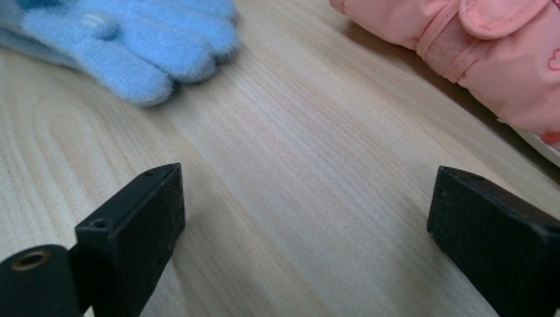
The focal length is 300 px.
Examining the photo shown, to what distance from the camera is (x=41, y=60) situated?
141 millimetres

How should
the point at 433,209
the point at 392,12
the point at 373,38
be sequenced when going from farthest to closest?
the point at 373,38, the point at 392,12, the point at 433,209

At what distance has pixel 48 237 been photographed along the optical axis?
102 millimetres

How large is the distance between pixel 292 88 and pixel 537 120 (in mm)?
88

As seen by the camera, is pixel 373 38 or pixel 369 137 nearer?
pixel 369 137

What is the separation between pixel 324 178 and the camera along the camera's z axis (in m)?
0.111

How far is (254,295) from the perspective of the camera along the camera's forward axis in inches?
3.65

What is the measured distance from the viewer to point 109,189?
0.359ft

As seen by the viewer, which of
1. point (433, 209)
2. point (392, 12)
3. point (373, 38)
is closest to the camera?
point (433, 209)

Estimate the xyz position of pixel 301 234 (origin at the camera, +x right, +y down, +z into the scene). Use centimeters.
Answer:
(0.7, 2.6, 10.1)

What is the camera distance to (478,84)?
109 millimetres

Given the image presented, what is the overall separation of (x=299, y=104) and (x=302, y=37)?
4.1 cm

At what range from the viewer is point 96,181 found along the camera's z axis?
0.111 metres

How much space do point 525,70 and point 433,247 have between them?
0.065m

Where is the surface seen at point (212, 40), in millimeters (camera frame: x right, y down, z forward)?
(-31, -54, 134)

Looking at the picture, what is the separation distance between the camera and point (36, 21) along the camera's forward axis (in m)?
0.118

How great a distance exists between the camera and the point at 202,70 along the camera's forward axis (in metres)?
0.126

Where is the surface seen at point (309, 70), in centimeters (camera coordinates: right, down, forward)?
(1.3, -4.0, 13.5)

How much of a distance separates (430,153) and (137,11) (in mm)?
141

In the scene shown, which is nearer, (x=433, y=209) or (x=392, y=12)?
(x=433, y=209)

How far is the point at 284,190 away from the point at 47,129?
0.103 metres

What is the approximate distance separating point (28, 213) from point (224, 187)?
0.072 m
